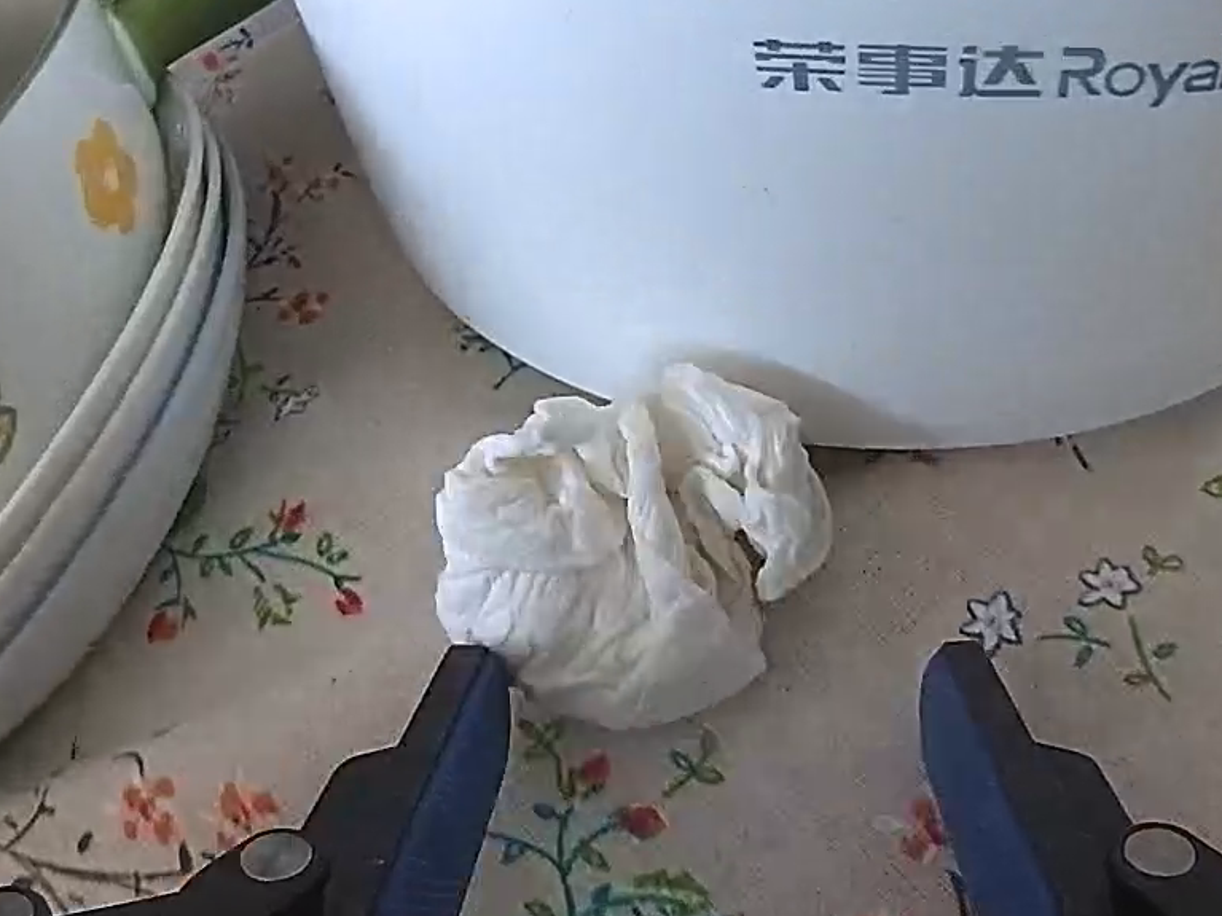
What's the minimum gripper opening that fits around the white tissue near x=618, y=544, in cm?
roughly 5.0 centimeters
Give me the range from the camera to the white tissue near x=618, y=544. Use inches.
roughly 4.4 inches
